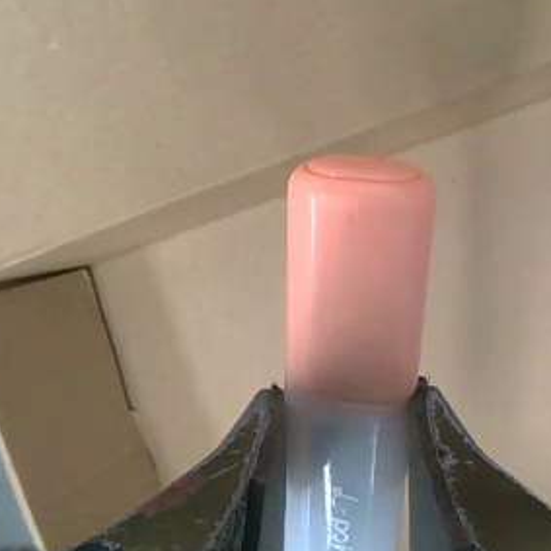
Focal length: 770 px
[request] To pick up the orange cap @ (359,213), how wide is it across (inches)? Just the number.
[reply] 0.9
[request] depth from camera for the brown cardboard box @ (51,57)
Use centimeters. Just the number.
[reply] 17.0
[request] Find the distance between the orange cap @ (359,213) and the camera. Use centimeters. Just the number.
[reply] 11.9
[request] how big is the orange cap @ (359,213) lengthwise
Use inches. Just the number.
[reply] 1.6
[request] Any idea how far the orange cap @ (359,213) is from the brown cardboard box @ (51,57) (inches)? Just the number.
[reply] 3.8
